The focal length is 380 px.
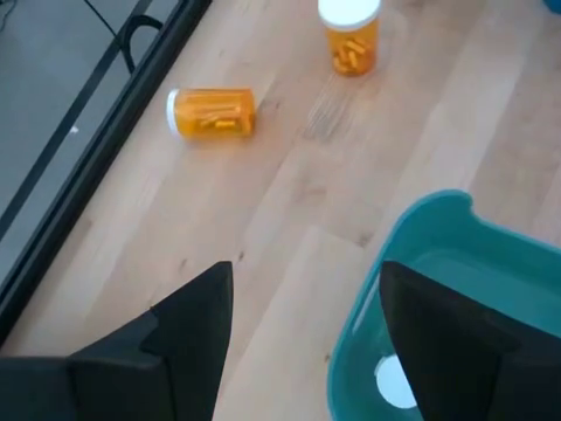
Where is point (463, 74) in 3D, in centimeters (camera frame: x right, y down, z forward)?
(14.6, -10.9, 30.3)

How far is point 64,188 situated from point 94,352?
340 mm

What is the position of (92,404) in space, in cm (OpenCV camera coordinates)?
(-2.0, 2.1, 3.9)

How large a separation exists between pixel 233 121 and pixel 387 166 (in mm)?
131

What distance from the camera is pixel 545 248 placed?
20.7 cm

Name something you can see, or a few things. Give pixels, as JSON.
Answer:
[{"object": "white round cap", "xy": [399, 382]}]

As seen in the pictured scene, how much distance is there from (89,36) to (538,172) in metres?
1.914

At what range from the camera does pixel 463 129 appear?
0.953ft

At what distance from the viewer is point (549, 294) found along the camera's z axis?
0.240 metres

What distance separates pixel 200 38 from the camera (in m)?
0.384

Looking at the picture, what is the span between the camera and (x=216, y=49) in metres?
0.374

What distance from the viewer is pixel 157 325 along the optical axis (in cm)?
6.8

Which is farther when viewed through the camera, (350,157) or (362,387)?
(350,157)

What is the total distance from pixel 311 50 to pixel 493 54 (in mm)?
149

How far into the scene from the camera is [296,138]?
0.324 meters

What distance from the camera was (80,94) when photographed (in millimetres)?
1593

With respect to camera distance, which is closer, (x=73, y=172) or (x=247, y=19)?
(x=73, y=172)

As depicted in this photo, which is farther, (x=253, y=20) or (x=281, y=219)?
(x=253, y=20)
